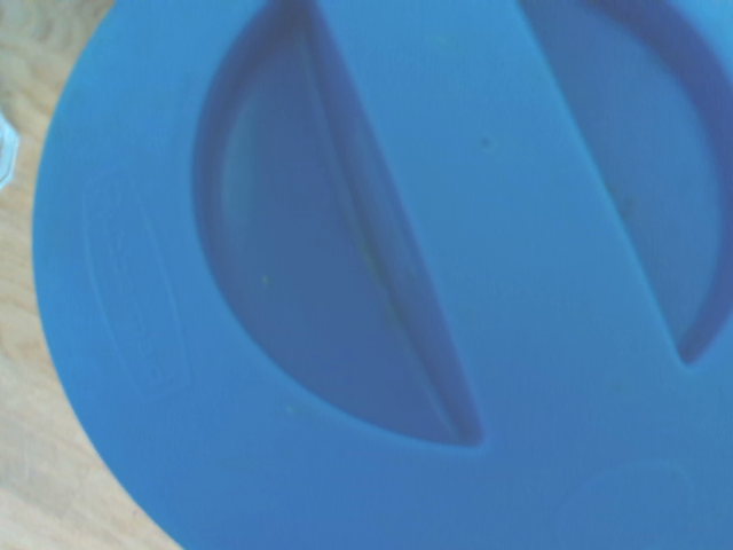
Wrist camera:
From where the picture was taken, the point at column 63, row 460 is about 0.325 meters away.
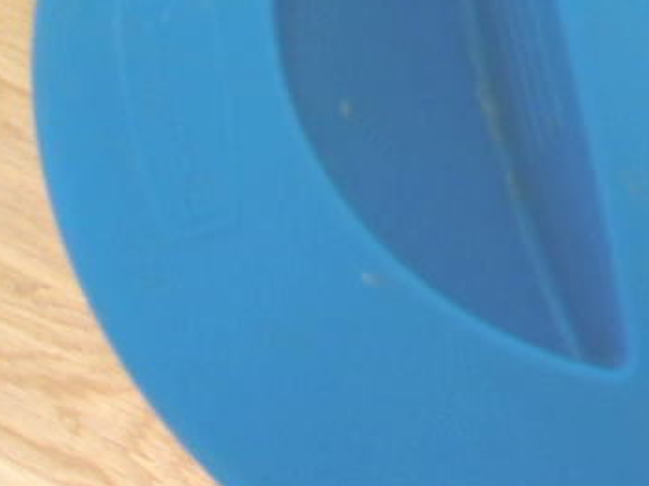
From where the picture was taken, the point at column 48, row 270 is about 0.360 meters away.
